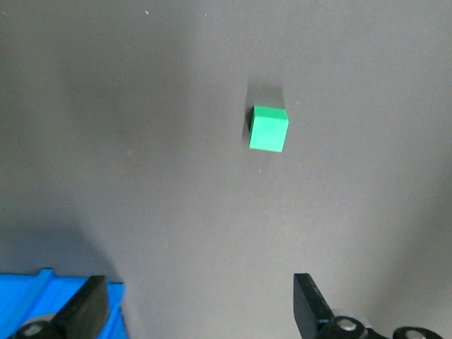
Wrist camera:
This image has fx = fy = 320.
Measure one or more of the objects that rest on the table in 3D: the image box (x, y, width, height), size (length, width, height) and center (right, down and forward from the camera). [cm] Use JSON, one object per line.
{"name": "green cube", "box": [249, 105, 40, 48], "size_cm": [3.7, 3.5, 3.5], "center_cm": [4.4, -4.6, 33.9]}

